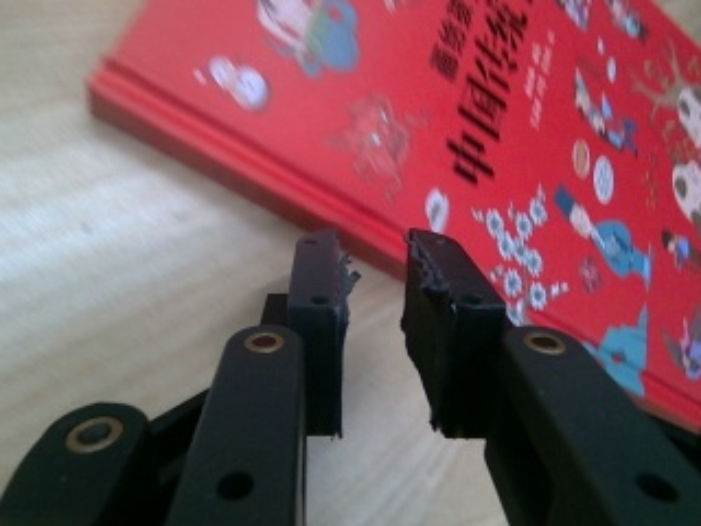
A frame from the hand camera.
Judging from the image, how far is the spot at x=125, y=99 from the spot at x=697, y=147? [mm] 223mm
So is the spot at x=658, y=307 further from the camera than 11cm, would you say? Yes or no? yes
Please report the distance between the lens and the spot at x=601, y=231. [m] 0.161m
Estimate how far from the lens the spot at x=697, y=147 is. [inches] 8.1in
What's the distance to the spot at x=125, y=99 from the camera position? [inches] 3.8in
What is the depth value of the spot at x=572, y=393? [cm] 6.2cm
